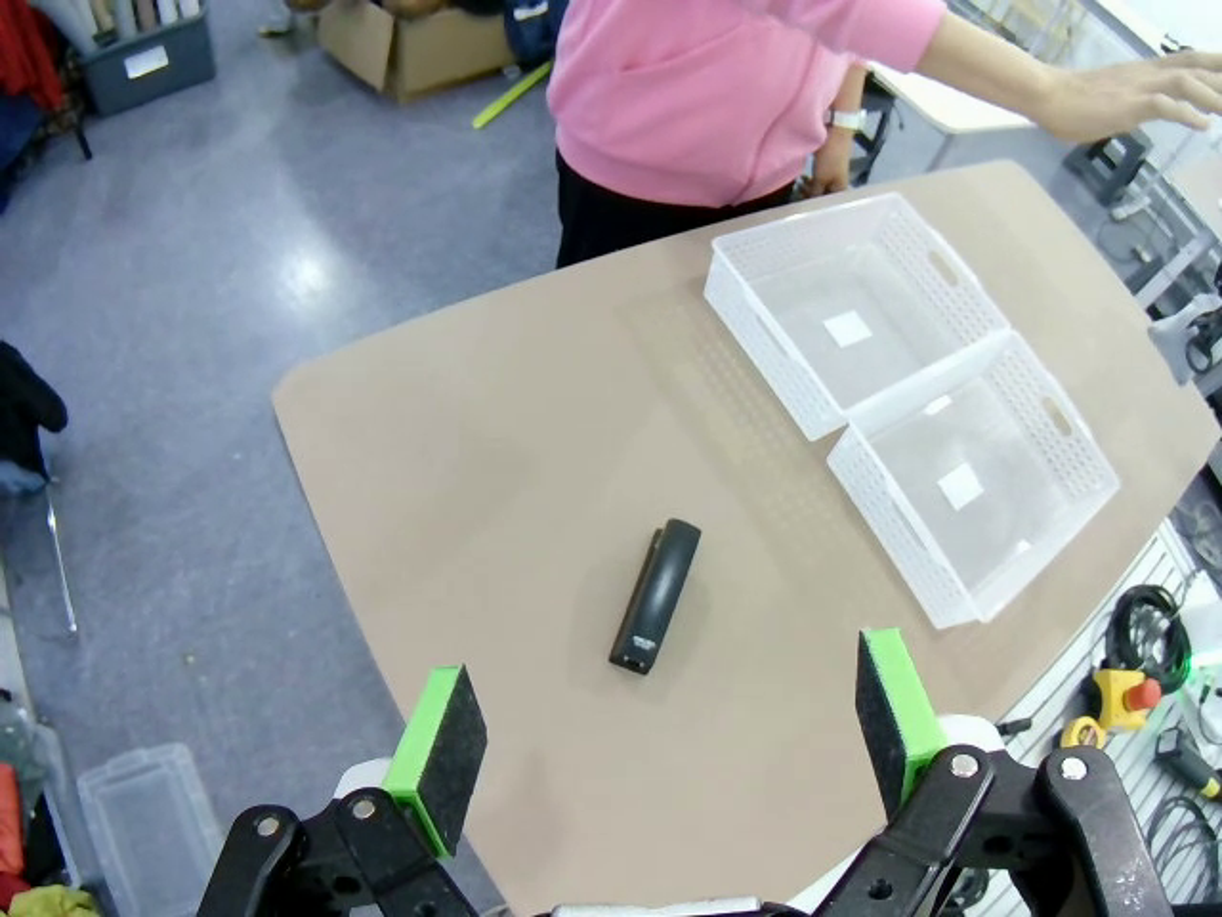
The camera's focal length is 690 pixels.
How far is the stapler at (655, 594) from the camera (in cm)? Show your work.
True span ≈ 12.1 cm
Edges: (628, 670), (683, 519)
Span in pixels = √((683 - 628)² + (670 - 519)²) = 161 px
Depth = focal length × true span / span in pixels = 690 × 12.1 / 161 = 51.9 cm
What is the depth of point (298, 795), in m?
1.18
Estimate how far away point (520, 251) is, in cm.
186.1
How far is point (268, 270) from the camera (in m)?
1.70
